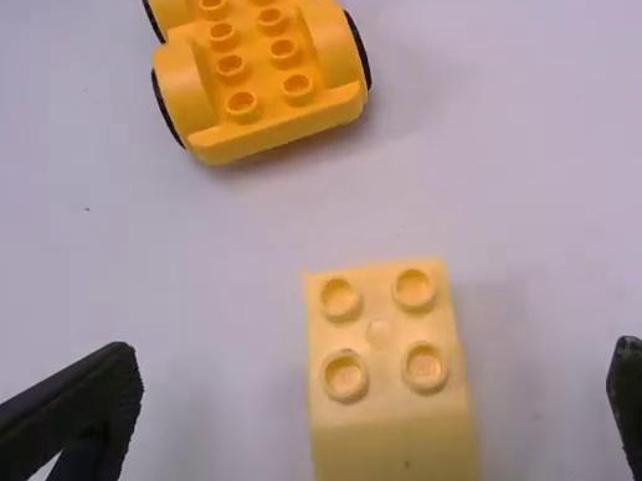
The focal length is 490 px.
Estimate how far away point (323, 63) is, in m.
0.133
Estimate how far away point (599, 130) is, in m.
0.150
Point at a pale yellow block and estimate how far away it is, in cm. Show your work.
Pixel: (386, 334)
Endpoints: (306, 378), (465, 369)
Size in the image = √((465 - 306)² + (378 - 369)²) = 159 px
Real size ≈ 3.1 cm
Depth = focal length × real size / size in the image = 490 × 3.1 / 159 = 9.6 cm
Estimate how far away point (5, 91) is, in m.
0.181
